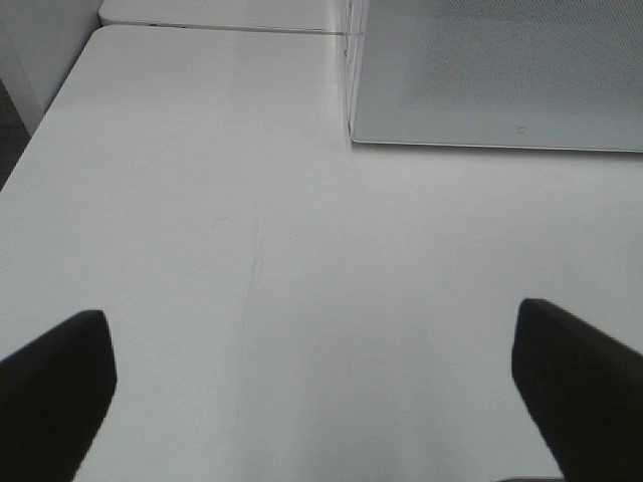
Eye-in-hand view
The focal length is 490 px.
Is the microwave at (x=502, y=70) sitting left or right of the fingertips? Right.
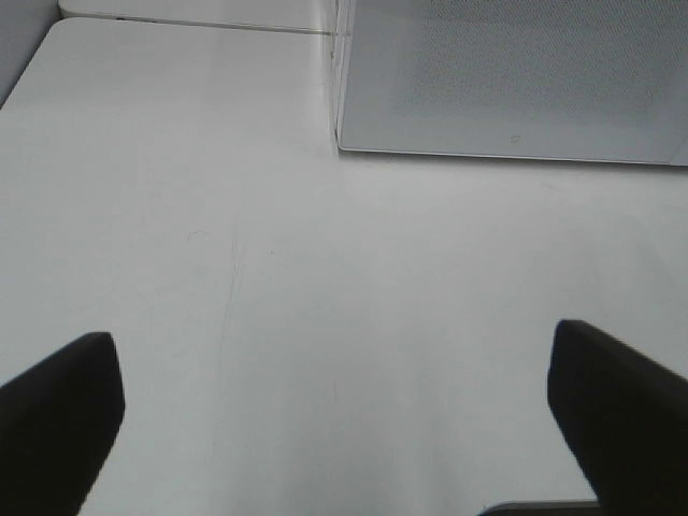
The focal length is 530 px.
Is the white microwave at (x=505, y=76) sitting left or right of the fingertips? Right.
